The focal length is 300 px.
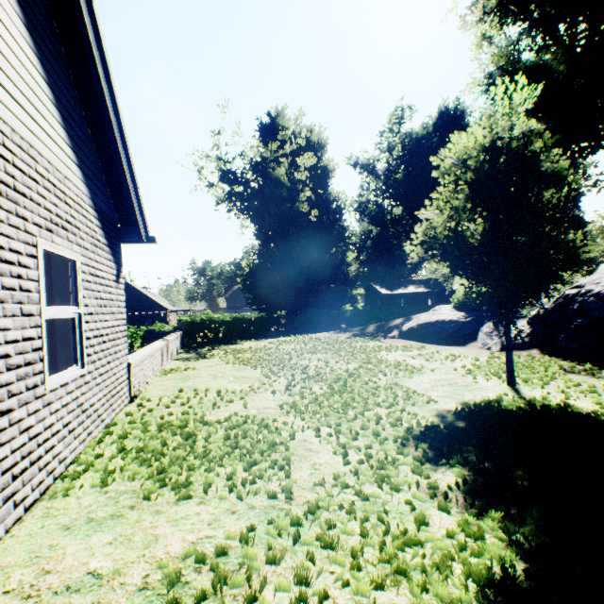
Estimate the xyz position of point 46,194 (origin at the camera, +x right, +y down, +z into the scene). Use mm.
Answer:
(-2850, -1196, 3371)

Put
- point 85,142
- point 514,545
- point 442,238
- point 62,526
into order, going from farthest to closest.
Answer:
point 442,238 → point 85,142 → point 62,526 → point 514,545

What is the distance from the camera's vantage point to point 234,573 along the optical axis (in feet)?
6.09

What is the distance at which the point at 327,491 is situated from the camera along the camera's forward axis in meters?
2.78

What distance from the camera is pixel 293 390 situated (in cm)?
631

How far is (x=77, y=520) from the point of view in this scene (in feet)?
8.35

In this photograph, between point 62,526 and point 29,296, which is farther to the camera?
point 29,296

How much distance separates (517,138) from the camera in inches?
211

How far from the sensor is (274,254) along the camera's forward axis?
31.9 m

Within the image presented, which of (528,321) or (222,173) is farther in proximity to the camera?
(222,173)

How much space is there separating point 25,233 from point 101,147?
2.87 metres

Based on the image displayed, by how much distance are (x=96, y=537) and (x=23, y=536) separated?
0.72 meters

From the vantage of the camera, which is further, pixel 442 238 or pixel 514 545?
pixel 442 238

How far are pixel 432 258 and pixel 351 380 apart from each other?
3127mm

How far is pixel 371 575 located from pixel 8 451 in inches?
117

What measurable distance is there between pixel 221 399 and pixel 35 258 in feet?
12.5

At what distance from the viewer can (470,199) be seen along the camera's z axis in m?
5.41

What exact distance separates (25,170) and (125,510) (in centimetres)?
335

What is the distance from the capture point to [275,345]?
13.6 meters

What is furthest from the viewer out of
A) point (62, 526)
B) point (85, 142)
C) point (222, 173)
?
point (222, 173)

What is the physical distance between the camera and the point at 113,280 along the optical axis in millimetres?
5457

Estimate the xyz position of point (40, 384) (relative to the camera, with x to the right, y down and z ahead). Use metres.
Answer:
(-2.62, 0.83, 3.02)

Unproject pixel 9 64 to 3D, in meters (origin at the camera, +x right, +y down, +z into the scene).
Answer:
(-2.77, -2.25, 2.87)
